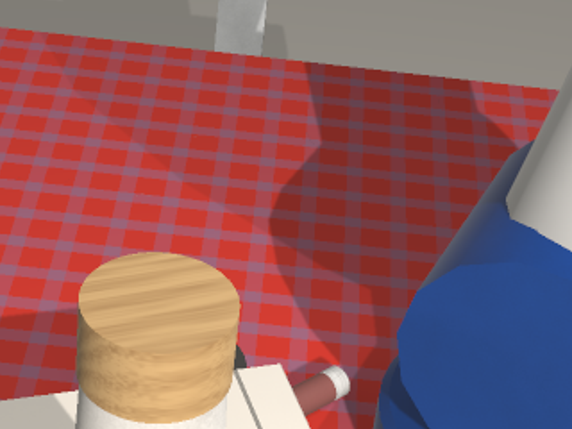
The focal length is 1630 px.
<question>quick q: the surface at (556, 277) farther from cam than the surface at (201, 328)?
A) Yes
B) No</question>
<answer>A) Yes</answer>
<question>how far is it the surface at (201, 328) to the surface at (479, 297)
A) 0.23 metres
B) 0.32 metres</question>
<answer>B) 0.32 metres</answer>
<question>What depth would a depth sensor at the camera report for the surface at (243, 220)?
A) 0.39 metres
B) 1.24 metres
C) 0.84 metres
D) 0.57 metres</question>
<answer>C) 0.84 metres</answer>
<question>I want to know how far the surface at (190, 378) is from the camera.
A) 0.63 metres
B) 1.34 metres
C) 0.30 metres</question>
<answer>C) 0.30 metres</answer>
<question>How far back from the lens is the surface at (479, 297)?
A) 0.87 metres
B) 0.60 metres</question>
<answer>B) 0.60 metres</answer>
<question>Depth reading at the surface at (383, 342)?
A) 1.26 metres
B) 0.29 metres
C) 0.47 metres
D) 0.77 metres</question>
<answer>D) 0.77 metres</answer>
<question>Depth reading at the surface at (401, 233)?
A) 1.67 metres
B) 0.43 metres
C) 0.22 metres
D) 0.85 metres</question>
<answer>D) 0.85 metres</answer>
